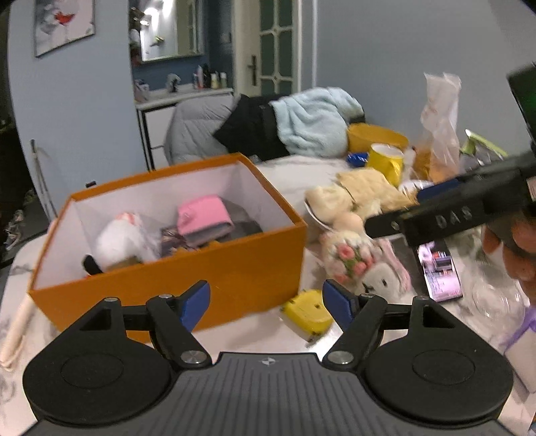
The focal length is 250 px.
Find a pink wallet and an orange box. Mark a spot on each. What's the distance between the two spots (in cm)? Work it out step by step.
Pink wallet: at (203, 220), depth ≈ 34.0 cm
Orange box: at (252, 274), depth ≈ 23.9 cm
Gap across the image ≈ 9.2 cm
Depth gap = 34.0 − 23.9 = 10.1 cm
Total distance = √(gap across the image² + depth gap²) = √(9.2² + 10.1²) = 13.7 cm
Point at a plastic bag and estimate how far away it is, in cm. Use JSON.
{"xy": [436, 162], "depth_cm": 45.1}
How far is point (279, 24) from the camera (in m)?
1.222
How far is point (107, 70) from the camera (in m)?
1.145
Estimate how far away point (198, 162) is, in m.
0.368
